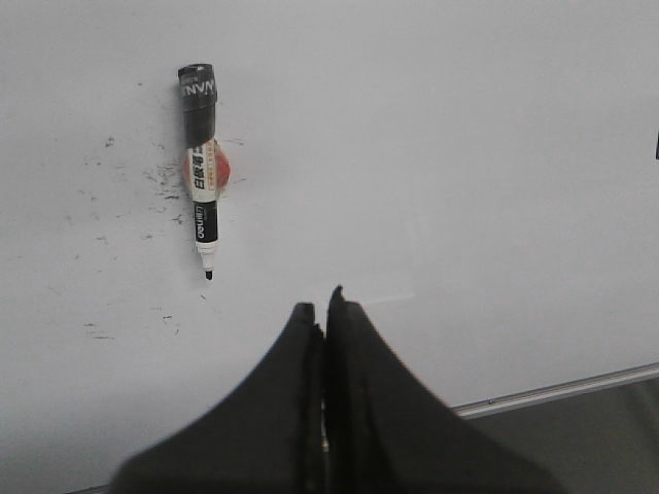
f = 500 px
[request] Depth to the black marker at (202, 165), please. Report lengths in mm.
[reply] 303 millimetres.
[request] depth from camera for the whiteboard at (462, 154)
Report lengths in mm.
[reply] 363 millimetres.
[request] Check whether the distance from the camera to the spot at (441, 357) is below 300 millimetres. (yes/no)
[reply] No.
[request] Estimate the distance from the camera to the spot at (268, 211). Report lengths in mm.
[reply] 351 millimetres.
[request] I want to know how far the spot at (54, 410) is from the camera. Report lengths in mm.
[reply] 378 millimetres.
[request] What's the range from the camera to the spot at (25, 400)? Report lengths in mm.
[reply] 371 millimetres.
